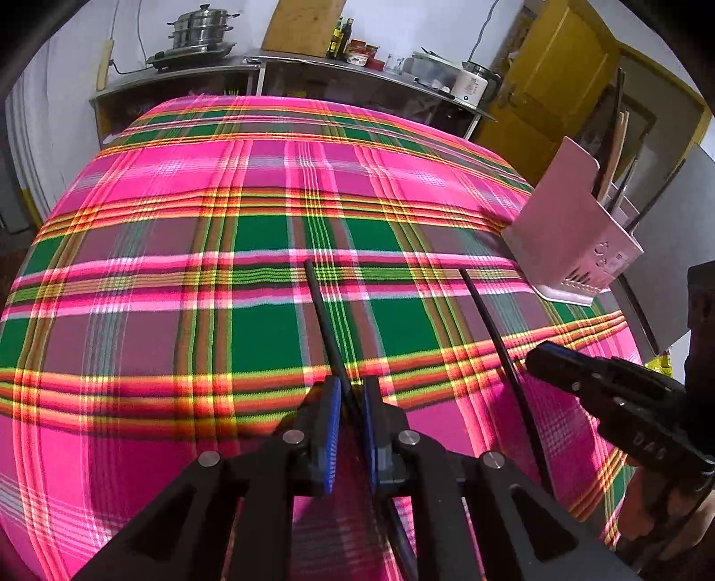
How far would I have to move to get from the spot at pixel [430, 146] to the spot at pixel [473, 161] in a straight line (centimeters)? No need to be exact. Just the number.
10
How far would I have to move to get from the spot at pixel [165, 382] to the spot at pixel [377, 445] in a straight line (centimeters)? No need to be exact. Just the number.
10
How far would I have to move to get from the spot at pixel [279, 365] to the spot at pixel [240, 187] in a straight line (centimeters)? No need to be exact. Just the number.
15
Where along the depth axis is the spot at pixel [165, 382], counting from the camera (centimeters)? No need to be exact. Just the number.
10
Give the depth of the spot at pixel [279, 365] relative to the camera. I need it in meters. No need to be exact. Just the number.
0.13
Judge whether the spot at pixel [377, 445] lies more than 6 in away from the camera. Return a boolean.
False
